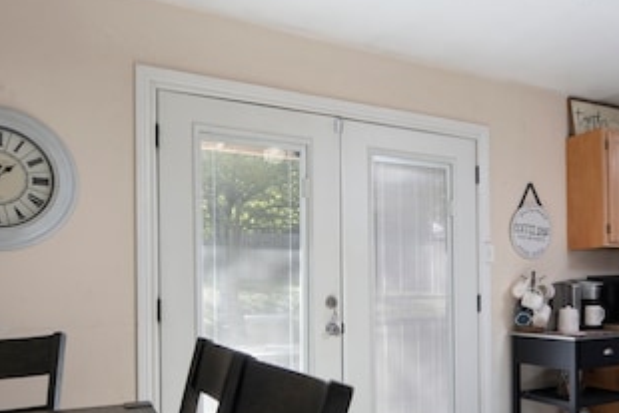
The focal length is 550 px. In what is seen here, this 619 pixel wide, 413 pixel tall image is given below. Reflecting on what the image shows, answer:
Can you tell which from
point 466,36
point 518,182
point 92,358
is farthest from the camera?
point 518,182

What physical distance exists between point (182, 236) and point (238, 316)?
470 mm

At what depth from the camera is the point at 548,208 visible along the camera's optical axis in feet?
11.9

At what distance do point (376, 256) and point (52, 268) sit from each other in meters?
1.59

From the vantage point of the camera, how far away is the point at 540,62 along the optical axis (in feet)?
10.8

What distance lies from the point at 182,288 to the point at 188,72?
101cm

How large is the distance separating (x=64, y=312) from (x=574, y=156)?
126 inches

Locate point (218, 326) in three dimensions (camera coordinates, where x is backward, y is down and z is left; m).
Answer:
(-2.71, 0.60, 0.43)

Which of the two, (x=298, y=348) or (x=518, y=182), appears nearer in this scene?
(x=298, y=348)

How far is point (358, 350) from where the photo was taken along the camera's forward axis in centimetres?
296

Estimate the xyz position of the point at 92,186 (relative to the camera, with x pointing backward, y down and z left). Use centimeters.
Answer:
(-257, -6, 92)

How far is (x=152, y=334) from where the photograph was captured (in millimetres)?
2552

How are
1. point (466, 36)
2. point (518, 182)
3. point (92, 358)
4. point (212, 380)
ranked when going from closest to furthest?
point (212, 380) < point (92, 358) < point (466, 36) < point (518, 182)

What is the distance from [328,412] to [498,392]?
2932 millimetres

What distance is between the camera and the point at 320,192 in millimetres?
2992

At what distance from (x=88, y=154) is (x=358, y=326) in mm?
1539

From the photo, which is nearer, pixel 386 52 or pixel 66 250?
pixel 66 250

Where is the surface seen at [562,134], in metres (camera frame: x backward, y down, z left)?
(-3.76, -0.49, -1.77)

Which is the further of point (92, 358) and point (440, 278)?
point (440, 278)

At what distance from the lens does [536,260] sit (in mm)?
3531

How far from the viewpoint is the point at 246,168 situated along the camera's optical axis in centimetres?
288

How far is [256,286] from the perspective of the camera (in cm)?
281

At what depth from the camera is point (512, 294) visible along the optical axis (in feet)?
11.2
